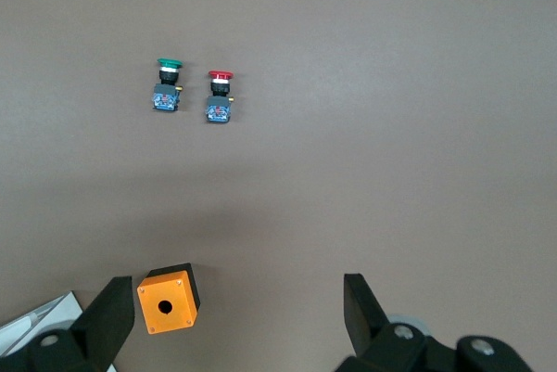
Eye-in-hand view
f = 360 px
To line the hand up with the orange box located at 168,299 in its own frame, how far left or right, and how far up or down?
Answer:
Left 131mm; down 211mm.
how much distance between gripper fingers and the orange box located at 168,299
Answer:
440mm.
